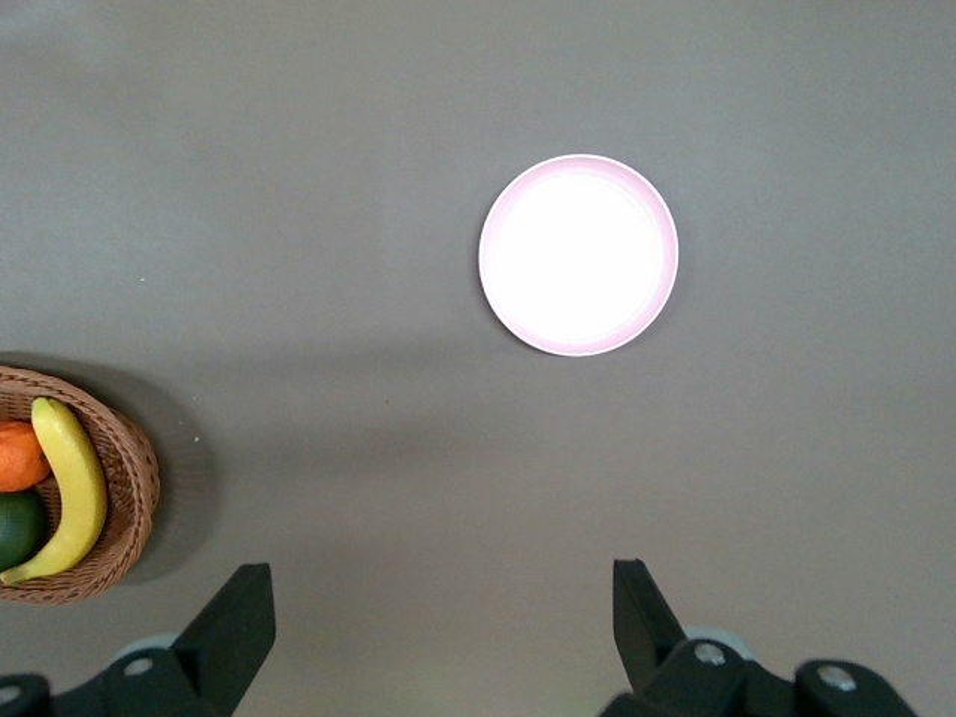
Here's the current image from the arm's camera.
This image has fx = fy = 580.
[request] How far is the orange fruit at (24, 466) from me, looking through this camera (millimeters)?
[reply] 574
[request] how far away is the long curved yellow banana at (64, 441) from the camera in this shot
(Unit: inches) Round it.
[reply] 23
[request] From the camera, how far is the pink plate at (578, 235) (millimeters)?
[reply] 581
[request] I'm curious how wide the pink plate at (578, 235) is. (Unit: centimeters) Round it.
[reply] 20
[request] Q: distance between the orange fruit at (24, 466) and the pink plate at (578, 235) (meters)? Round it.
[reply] 0.60
